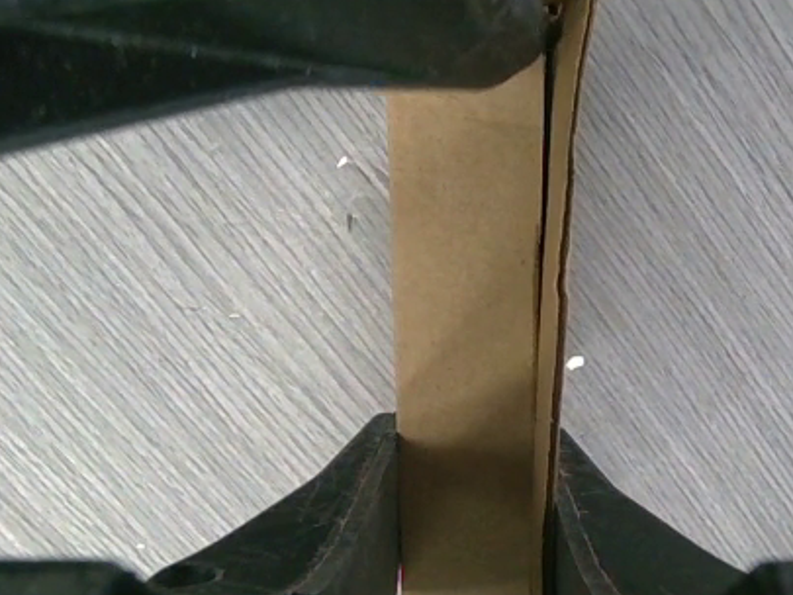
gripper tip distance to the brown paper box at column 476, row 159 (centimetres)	6
